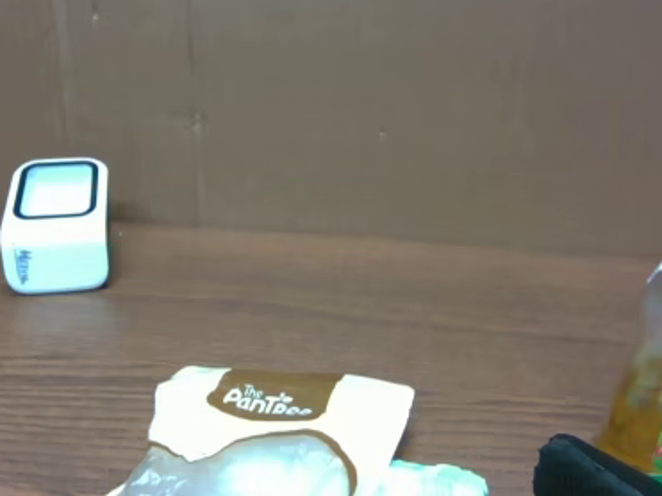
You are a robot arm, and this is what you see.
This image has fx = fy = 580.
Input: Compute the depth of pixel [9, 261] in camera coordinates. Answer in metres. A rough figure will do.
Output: 0.46 metres.
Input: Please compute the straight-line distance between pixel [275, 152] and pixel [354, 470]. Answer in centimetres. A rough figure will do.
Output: 38 centimetres.
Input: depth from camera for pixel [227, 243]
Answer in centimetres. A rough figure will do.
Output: 60 centimetres.
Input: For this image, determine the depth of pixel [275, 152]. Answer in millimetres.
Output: 600 millimetres.
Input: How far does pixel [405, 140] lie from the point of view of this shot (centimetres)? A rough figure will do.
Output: 59 centimetres.
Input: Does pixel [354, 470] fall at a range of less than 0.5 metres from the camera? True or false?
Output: True.
